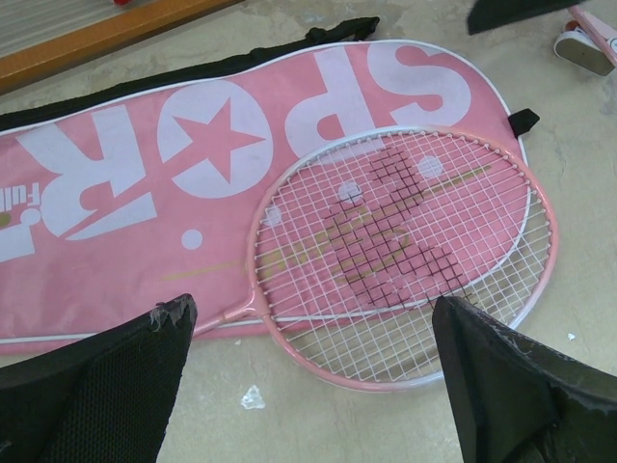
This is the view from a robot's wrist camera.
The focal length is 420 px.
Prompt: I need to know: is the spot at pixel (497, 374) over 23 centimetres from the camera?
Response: nope

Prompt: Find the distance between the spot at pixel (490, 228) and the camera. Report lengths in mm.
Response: Depth: 317 millimetres.

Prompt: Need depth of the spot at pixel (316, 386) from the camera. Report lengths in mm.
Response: Depth: 304 millimetres.

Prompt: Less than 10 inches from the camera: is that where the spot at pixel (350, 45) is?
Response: nope

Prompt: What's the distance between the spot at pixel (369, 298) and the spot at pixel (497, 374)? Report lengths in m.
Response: About 0.210 metres apart.

